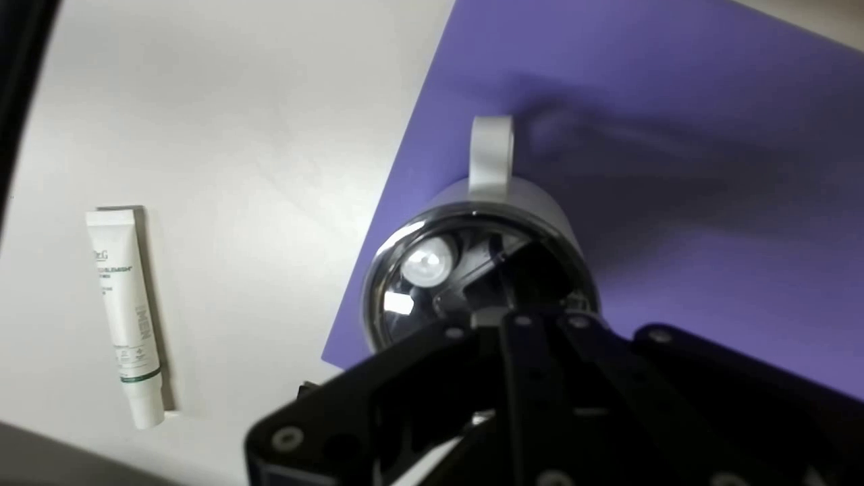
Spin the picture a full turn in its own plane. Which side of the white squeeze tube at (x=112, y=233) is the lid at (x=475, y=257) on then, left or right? Right.
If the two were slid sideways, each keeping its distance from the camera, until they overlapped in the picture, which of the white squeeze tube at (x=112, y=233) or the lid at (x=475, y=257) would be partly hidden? The white squeeze tube.
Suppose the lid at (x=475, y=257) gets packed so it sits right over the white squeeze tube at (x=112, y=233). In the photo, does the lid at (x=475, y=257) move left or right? Left.
